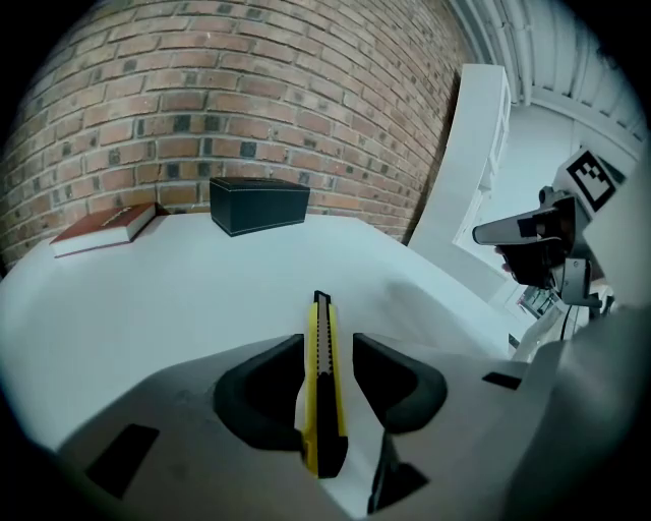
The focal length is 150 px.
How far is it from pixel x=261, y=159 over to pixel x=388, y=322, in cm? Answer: 47 cm.
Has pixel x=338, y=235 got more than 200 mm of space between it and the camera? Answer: Yep.
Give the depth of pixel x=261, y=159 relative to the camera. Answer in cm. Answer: 35 cm.
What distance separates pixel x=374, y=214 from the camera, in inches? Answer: 28 in.
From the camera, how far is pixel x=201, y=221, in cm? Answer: 29 cm.
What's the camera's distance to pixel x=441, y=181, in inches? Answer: 27 in.
